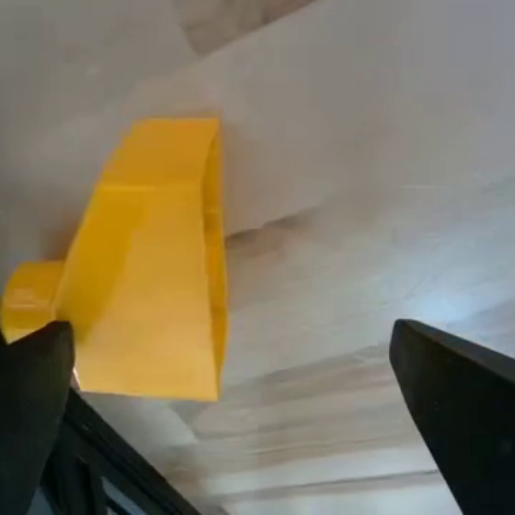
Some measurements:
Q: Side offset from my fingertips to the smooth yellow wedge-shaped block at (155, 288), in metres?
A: 0.019 m to the left
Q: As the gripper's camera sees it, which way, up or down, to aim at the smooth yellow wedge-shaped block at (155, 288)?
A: up
